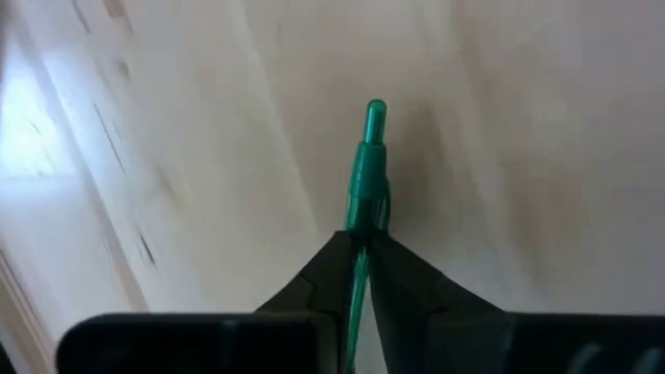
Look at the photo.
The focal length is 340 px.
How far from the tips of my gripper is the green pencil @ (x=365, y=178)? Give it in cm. Roughly 2.4 centimeters.
